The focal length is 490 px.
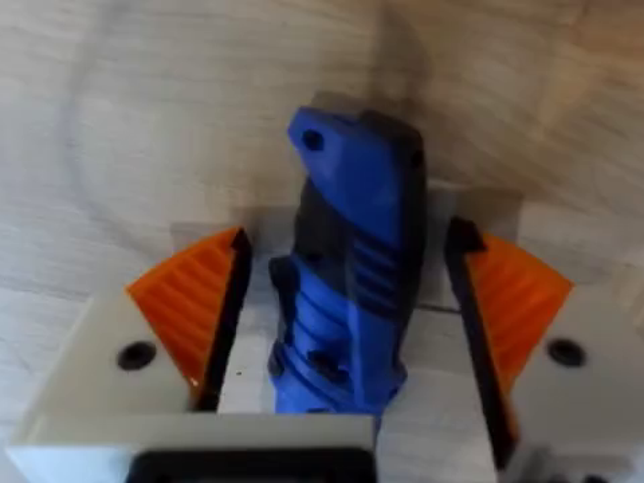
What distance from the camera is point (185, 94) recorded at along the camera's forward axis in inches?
7.34

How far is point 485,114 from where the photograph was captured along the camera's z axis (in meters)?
0.19

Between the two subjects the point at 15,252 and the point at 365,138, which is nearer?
the point at 365,138

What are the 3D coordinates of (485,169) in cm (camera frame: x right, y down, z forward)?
(6.6, -2.9, 19.6)

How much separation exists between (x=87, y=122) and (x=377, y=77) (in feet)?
0.37

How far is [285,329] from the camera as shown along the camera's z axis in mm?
205

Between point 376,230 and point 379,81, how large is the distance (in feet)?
0.18

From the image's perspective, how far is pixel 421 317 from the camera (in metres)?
0.23

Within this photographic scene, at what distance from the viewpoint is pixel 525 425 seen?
4.25 inches

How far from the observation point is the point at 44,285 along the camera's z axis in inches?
8.79

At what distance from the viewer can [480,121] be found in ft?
0.62

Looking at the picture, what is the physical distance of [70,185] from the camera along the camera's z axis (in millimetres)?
203

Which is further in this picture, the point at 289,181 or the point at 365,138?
the point at 289,181

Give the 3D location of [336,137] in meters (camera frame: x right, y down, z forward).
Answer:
(0.005, -0.037, 0.173)

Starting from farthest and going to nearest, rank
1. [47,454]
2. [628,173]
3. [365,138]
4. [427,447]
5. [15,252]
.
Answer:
[427,447] → [15,252] → [628,173] → [365,138] → [47,454]

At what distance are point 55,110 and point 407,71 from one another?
5.28 inches

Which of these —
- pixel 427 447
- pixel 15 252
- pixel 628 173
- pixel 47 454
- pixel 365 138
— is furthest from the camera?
pixel 427 447

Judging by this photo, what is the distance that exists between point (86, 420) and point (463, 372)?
173mm

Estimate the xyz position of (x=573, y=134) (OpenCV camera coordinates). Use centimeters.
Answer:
(9.9, -4.2, 18.9)

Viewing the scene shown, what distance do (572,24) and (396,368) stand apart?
5.76 inches

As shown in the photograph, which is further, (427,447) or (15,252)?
(427,447)

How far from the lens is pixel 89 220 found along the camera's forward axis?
20.9 cm

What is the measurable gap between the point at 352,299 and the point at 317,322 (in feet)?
0.06
